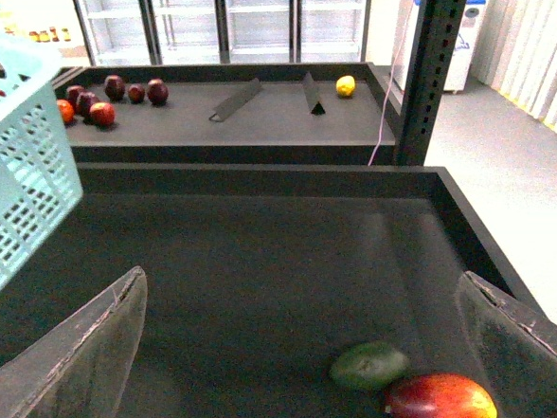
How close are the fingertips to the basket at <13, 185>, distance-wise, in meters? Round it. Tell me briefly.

It's 0.34 m.

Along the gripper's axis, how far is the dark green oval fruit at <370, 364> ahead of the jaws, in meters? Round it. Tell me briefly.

Around 0.23 m to go.

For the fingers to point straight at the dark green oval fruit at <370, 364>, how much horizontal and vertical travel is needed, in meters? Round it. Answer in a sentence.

Move the gripper 0.12 m to the right and 0.34 m down.

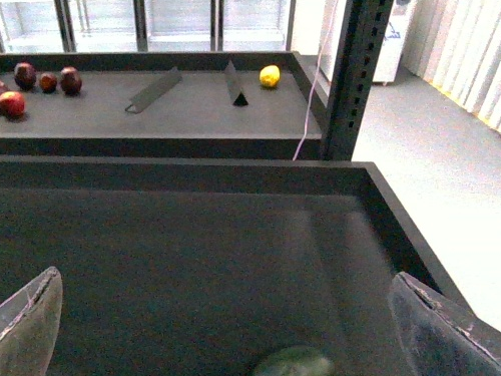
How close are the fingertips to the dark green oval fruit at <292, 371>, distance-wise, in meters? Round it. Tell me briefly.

It's 0.43 m.

